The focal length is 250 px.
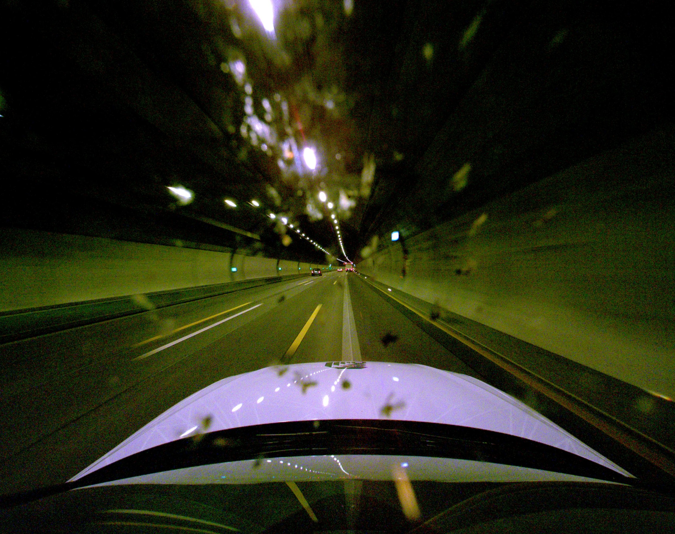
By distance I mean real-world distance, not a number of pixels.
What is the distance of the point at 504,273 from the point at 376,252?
22.5 m

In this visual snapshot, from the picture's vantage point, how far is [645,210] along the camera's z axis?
3.10m

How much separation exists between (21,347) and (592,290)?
1021 centimetres

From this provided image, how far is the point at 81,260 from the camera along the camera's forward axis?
38.1ft

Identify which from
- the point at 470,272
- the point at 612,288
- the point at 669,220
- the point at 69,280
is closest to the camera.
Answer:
the point at 669,220

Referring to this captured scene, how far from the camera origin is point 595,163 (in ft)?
11.7

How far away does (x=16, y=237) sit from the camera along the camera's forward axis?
30.3 ft

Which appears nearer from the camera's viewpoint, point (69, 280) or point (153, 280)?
point (69, 280)

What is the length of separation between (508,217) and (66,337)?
33.8 feet

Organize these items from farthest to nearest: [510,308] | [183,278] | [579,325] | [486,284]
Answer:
[183,278] > [486,284] > [510,308] > [579,325]

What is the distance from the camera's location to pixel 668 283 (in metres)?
2.87

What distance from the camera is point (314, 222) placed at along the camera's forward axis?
36754mm

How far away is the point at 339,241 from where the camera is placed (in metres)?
57.7

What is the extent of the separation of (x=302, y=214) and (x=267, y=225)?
4.20m

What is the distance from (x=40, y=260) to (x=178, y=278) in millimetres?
8313

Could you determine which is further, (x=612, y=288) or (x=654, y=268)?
(x=612, y=288)

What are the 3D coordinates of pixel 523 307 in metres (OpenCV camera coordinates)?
(3.62, 0.82, 5.04)

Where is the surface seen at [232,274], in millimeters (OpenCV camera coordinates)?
(-11732, 933, 26958)

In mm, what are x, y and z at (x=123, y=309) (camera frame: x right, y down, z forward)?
(-7080, 1419, 8181)

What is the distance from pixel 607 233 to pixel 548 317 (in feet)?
5.17

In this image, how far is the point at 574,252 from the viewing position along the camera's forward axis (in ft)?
13.4

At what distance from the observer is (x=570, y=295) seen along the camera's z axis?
408 cm

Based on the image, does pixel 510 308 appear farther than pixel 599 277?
Yes
